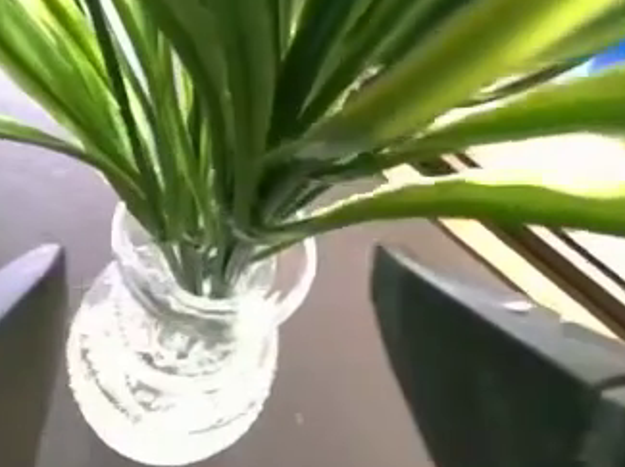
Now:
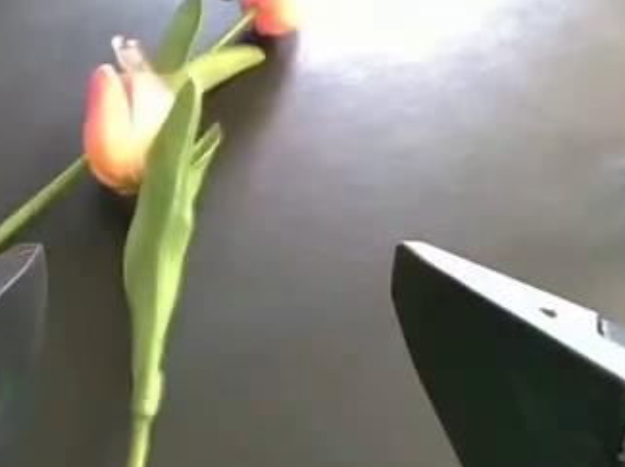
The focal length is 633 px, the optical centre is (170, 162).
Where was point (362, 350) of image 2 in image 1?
out of view
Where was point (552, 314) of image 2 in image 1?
on the gripper
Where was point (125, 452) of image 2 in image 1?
out of view
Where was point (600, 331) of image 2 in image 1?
on the gripper
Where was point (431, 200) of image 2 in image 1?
out of view
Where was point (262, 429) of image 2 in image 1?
out of view
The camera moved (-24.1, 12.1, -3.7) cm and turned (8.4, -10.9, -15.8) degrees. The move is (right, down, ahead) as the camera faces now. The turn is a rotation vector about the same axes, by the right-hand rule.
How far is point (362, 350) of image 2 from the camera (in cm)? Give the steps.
In image 1: out of view, so can't triangulate
Depth ≈ 21.6 cm
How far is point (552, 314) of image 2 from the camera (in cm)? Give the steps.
In image 1: it moves with the camera, so can't triangulate
Depth ≈ 7.7 cm
